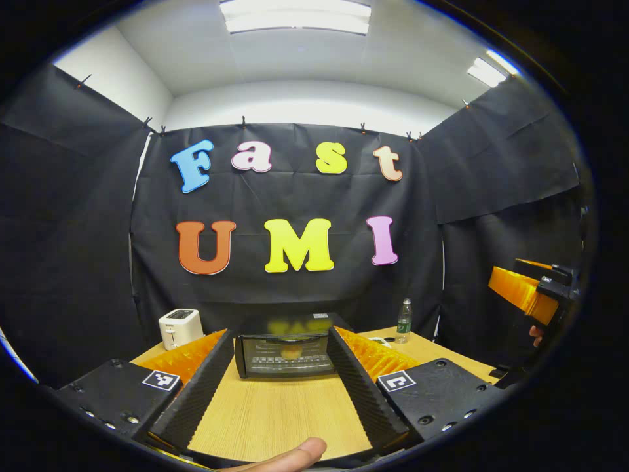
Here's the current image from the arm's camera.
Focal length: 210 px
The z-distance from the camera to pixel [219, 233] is 93 centimetres.
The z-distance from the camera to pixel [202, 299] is 84 centimetres.
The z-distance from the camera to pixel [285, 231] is 100 centimetres.
